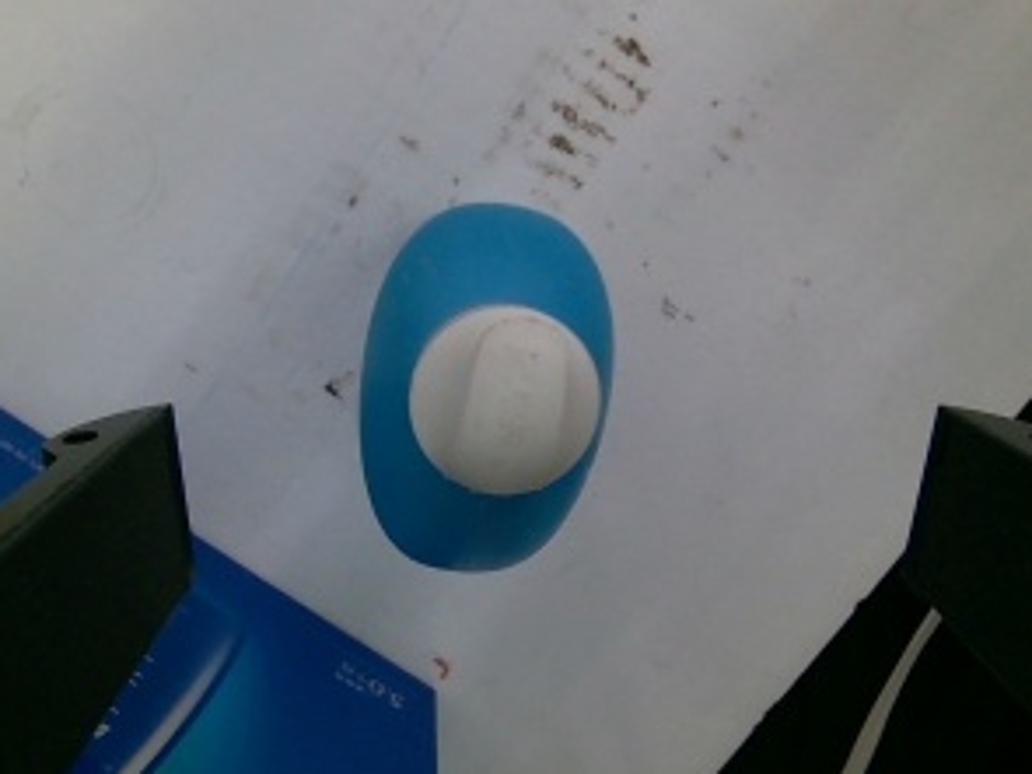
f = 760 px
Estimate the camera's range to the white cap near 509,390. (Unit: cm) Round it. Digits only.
12

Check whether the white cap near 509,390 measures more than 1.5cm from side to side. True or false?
True

